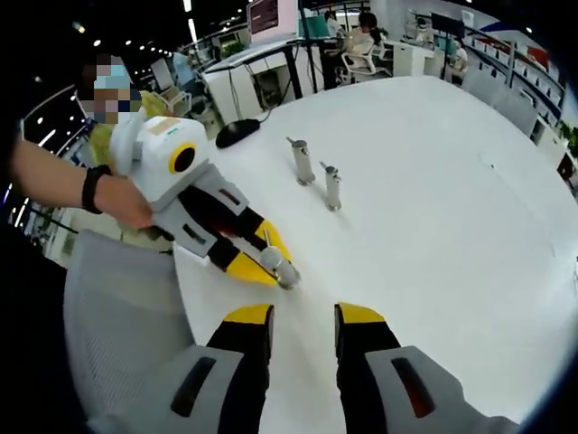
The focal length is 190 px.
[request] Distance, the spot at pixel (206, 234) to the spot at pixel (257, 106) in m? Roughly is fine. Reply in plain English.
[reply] The vector from the spot at pixel (206, 234) to the spot at pixel (257, 106) has a length of 1.96 metres.
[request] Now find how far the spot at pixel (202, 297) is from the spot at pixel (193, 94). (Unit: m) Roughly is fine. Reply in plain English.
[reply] The real-world distance between the spot at pixel (193, 94) and the spot at pixel (202, 297) is approximately 3.20 metres.
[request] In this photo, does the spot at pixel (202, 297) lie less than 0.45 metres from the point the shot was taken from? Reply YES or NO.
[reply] YES
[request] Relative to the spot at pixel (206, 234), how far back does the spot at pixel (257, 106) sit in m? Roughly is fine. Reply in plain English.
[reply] Compared with the spot at pixel (206, 234), the spot at pixel (257, 106) is farther from the lens by 1.53 metres.
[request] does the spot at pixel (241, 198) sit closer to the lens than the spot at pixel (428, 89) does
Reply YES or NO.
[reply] YES
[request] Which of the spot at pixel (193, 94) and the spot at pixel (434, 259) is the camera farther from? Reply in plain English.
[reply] Between the spot at pixel (193, 94) and the spot at pixel (434, 259), the greater distance from the camera belongs to the spot at pixel (193, 94).
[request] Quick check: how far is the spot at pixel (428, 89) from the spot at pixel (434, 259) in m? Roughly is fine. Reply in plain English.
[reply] The Euclidean distance from the spot at pixel (428, 89) to the spot at pixel (434, 259) measures 0.67 metres.
